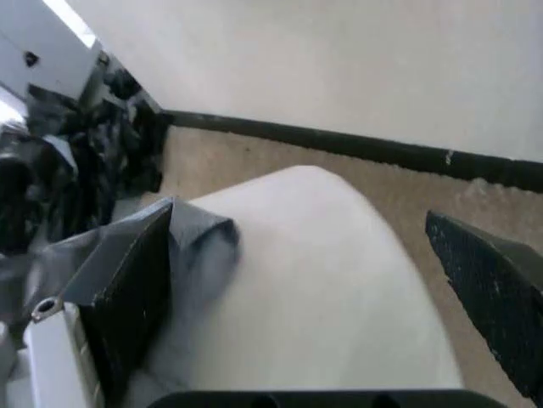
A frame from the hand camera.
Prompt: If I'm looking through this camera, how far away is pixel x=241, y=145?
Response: Approximately 0.729 m.

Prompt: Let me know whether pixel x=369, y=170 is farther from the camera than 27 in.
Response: no

